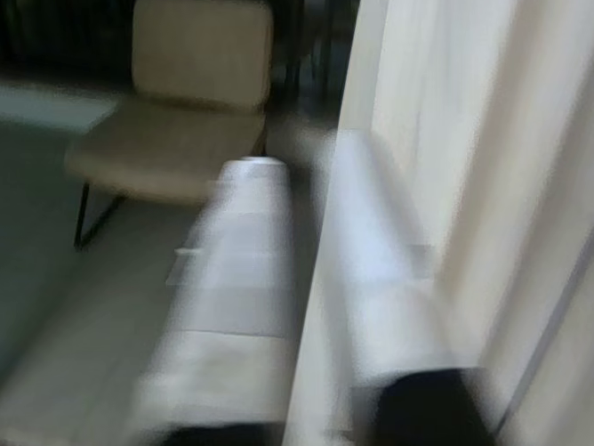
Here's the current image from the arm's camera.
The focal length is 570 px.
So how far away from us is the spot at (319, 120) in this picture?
230.0 cm.
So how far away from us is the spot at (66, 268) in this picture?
196.7 cm.
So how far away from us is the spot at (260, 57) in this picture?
202.3 cm.
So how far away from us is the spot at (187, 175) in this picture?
186.0 cm.
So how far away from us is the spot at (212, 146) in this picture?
201.4 cm.
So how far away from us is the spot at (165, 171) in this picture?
188.0 cm.
